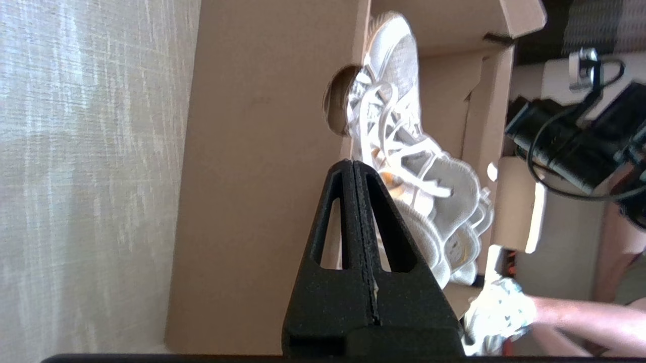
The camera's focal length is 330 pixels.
Guess how far the surface at column 580, row 34 is from the lens. Measure in centimeters.
about 82.9 cm

Guess how far the surface at column 502, row 79 is from the lens. Measure in centimeters.
about 33.3 cm

Guess how far the surface at column 585, row 287 is from the lens. Measure in centimeters.
about 103.5 cm

